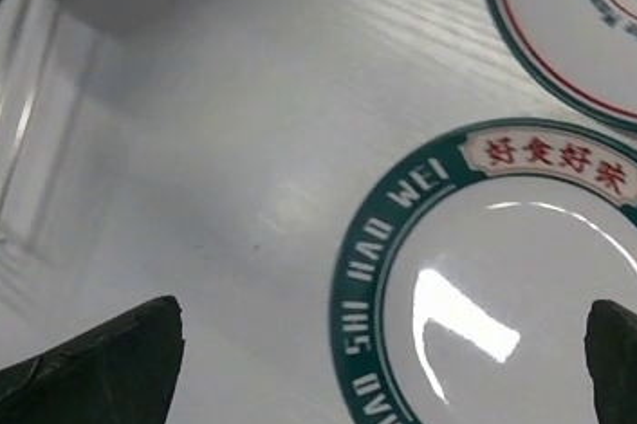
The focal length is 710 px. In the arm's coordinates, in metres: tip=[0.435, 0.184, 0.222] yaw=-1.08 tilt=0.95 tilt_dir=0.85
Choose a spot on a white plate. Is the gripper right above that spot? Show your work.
White plate: at (482, 249)
Spot straight below the gripper: (593, 261)
Gap right in the image ≈ -0.055 m
Gap up in the image ≈ 0.005 m
Image right, in the arm's axes = (cos(yaw), sin(yaw)) = (cos(-1.08), sin(-1.08)) = (0.471, -0.882)
Image up, in the arm's axes = (-sin(yaw), cos(yaw)) = (0.882, 0.471)
Move = gap right × image right + gap up × image up = -0.055 × (0.471, -0.882) + 0.005 × (0.882, 0.471) = (-0.021, 0.051) m
Goal = tip + move = (0.435, 0.184) + (-0.021, 0.051) = (0.414, 0.235) m
Length of the move = √((-0.021)² + 0.051²) = 0.055 m
Lined up (within 0.02 m)? 0.055 ≥ 0.02, so no
